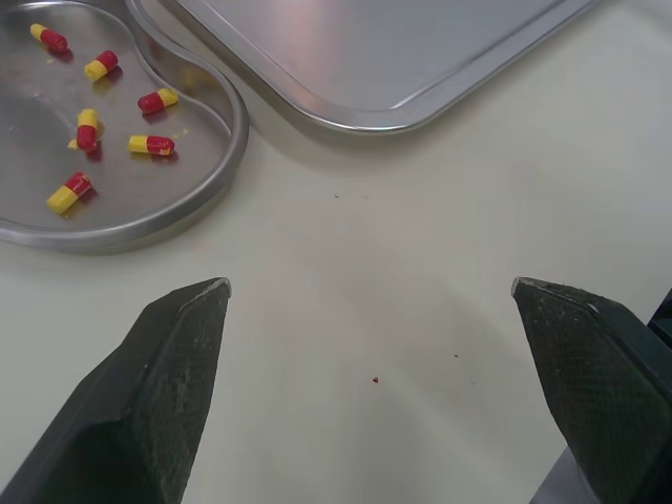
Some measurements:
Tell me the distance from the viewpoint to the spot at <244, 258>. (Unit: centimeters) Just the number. 16.6
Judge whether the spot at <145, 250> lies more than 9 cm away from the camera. yes
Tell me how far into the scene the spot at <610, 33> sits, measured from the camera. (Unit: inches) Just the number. 10.5
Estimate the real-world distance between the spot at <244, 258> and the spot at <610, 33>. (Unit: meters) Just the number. 0.277
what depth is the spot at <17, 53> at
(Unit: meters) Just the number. 0.200
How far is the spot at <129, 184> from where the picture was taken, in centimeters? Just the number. 17.5
